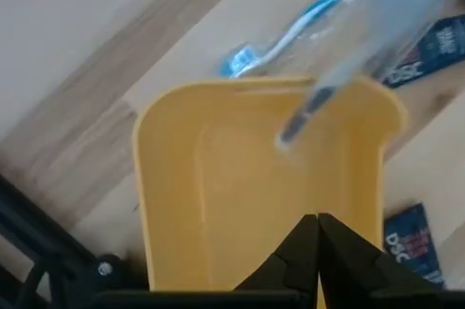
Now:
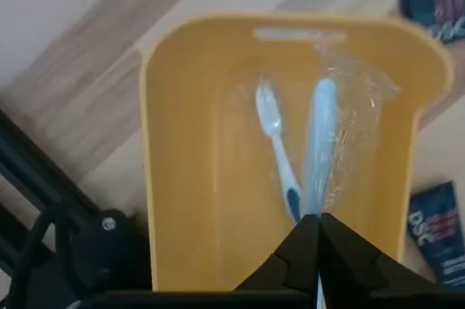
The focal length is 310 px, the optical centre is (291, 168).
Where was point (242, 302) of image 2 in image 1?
on the gripper
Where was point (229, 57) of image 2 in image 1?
[213, 107]
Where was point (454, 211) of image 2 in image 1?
[426, 229]
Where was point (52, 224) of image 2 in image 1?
[46, 274]
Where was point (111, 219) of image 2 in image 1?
[106, 264]
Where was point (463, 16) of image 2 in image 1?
[418, 61]
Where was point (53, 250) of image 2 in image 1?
[49, 300]
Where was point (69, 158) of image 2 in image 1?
[60, 207]
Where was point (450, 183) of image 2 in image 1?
[420, 204]
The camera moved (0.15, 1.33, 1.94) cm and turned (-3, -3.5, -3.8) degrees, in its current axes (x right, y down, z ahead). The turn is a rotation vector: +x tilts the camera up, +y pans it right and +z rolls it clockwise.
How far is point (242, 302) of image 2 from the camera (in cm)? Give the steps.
Same point in image 1: it moves with the camera, so can't triangulate
Depth ≈ 3.5 cm
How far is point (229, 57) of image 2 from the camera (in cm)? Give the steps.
Same point in image 1: (213, 107)
Lens distortion: small
Without the rotation = (213, 107) rotated by (3, 3.5, 3.8) degrees = (237, 86)
Shift in y = 86 - 57 = 29 px
Pixels from centre = 86 - 168 = -82 px
Depth = (focal length × move down - pixels from centre × move ahead) / shift = (310 × 1.33 - (-82) × 1.94) / 29 = (412.3 - (-159.08)) / 29 = 571.38 / 29 = 19.7 cm
